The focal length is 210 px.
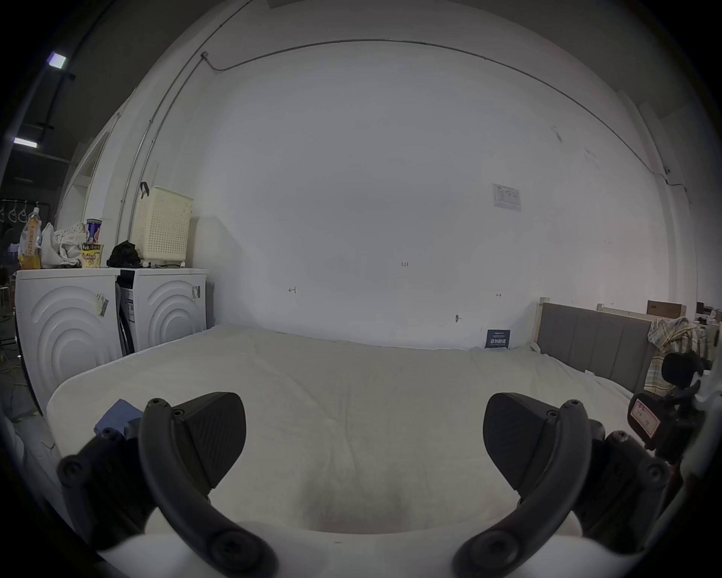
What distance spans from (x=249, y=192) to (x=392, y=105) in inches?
45.77

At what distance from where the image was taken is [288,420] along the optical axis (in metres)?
0.437

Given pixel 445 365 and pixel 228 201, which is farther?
pixel 228 201

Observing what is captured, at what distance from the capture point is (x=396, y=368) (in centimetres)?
82.2

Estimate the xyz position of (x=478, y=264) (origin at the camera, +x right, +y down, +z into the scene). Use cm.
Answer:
(69.3, -15.0, 113.9)

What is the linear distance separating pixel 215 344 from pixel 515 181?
6.504 ft

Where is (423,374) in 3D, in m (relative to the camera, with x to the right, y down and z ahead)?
(0.243, 0.332, 0.775)

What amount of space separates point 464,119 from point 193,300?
216.1cm

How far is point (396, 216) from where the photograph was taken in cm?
116.6

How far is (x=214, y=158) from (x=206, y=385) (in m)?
1.717

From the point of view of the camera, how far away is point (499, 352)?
1028 millimetres

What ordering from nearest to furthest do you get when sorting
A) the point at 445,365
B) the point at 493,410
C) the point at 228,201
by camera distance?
1. the point at 493,410
2. the point at 445,365
3. the point at 228,201

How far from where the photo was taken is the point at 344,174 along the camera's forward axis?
117.8 centimetres

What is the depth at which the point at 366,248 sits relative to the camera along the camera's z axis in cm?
118.8

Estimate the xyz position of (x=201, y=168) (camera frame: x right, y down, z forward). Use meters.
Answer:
(-1.338, -1.021, 1.274)

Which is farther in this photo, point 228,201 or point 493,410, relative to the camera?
point 228,201

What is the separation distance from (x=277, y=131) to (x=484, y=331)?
1.950 meters

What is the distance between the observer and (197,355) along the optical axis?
0.665m

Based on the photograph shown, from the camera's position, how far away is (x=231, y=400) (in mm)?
72

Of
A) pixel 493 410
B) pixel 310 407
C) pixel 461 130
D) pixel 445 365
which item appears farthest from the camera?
pixel 461 130

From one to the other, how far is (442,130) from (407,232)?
0.793m

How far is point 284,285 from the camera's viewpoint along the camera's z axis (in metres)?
1.242
